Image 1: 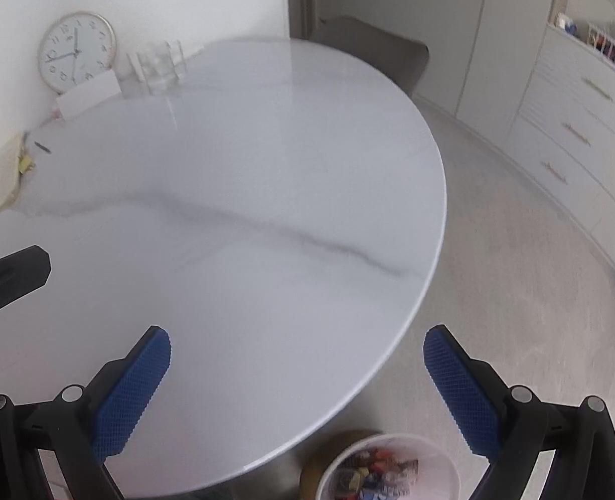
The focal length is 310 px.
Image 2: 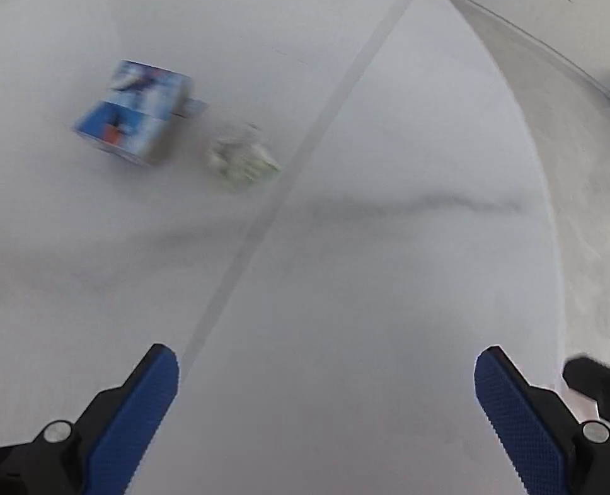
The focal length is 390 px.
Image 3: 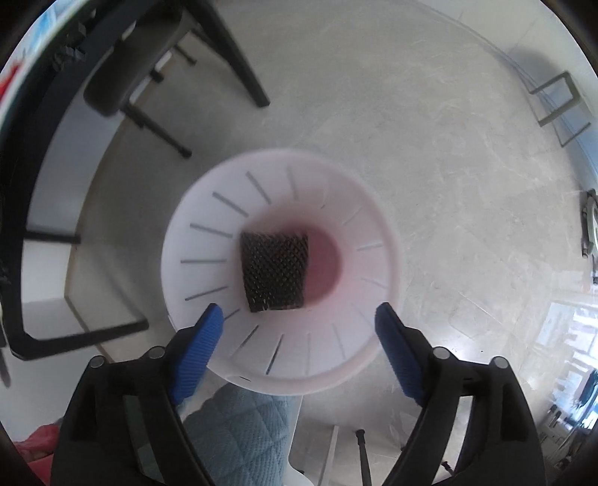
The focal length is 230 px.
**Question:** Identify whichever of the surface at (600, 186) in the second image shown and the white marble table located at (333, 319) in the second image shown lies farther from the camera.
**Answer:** I think the surface at (600, 186) in the second image shown.

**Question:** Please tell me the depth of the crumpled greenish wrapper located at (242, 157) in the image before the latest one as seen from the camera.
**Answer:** I'd estimate 22.1 cm.

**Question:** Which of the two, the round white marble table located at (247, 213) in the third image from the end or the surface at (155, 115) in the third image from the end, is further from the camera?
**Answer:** It's the surface at (155, 115) in the third image from the end.

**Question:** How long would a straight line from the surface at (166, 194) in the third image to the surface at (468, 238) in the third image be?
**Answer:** 108.4 cm or so.

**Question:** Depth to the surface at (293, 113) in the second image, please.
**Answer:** I'd estimate 25.4 cm.

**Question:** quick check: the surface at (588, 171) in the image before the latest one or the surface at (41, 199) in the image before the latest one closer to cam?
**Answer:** That would be the surface at (41, 199) in the image before the latest one.

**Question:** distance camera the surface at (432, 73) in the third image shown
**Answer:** 63.4 cm, roughly.

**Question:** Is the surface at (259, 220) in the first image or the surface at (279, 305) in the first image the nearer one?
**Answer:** The surface at (279, 305) in the first image is the nearer one.

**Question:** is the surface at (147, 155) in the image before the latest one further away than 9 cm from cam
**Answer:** yes

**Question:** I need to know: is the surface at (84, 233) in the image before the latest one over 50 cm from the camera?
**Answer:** no

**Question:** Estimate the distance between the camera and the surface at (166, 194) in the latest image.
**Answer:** The depth is 73.9 cm.

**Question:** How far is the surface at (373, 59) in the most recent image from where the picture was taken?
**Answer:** Approximately 66.7 cm.

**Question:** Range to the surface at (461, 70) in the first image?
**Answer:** I'd say 153.2 cm.

